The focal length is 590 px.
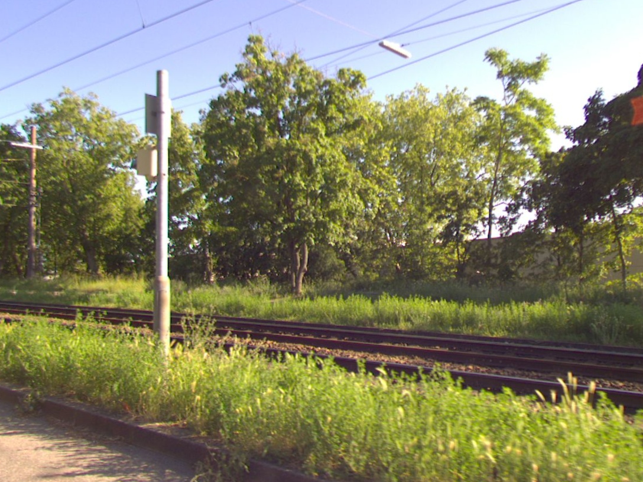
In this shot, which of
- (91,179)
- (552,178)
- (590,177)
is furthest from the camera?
(91,179)

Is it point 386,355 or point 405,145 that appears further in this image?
point 405,145

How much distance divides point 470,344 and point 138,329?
10390 mm

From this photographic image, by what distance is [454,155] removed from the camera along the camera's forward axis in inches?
1711

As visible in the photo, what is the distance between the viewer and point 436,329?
1288 cm

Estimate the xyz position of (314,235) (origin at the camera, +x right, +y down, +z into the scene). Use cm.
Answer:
(-26, -19, 2474)

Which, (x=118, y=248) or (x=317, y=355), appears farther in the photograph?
(x=118, y=248)

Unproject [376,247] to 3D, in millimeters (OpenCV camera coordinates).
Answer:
(3612, 439, 37646)

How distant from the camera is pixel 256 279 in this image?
40.9 meters

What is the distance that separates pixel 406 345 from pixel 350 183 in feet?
38.4

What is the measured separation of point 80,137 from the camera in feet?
159

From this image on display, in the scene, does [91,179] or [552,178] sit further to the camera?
[91,179]

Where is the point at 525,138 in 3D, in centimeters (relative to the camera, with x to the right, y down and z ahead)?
(1119, -547, 3160)

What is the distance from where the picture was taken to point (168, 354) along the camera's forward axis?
11.3 metres

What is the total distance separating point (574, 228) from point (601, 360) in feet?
50.2

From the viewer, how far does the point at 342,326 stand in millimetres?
14221

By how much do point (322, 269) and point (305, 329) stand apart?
20839mm

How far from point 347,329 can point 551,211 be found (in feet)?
48.7

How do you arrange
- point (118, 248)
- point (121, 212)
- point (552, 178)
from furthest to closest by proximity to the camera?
1. point (121, 212)
2. point (118, 248)
3. point (552, 178)

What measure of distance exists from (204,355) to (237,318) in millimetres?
6160

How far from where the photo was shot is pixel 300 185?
2313 cm

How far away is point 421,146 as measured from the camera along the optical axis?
4192cm

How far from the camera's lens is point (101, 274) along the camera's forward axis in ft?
178
